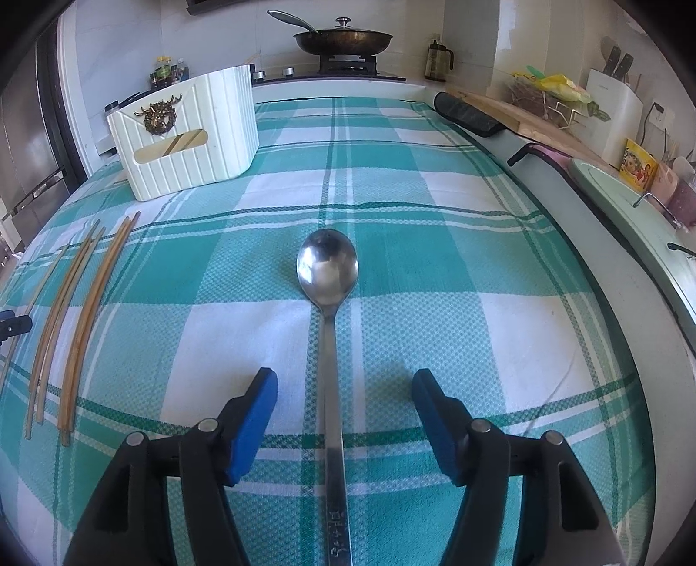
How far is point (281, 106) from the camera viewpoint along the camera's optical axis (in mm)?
479

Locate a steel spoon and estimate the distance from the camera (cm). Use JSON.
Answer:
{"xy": [326, 279], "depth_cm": 14.7}

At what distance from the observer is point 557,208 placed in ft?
0.597

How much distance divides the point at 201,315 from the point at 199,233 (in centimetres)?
8.6

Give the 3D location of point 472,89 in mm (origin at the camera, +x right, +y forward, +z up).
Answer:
(407, 572, 669)

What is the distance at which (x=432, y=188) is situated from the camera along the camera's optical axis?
9.10 inches

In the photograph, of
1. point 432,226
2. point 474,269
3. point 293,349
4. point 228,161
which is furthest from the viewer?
point 228,161

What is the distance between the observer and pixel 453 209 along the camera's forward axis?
0.692 feet

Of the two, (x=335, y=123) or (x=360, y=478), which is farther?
(x=335, y=123)

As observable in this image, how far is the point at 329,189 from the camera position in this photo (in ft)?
0.747

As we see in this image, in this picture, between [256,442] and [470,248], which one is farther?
[470,248]

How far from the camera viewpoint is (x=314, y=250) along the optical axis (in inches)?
5.87

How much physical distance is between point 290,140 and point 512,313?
1.123ft

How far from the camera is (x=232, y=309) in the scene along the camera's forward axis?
0.147 meters

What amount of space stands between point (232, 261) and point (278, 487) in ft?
0.468

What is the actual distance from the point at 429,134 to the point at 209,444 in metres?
0.447

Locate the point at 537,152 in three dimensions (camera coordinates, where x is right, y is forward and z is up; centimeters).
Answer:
(19.9, 18.7, 15.3)

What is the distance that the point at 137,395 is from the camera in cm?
11.0
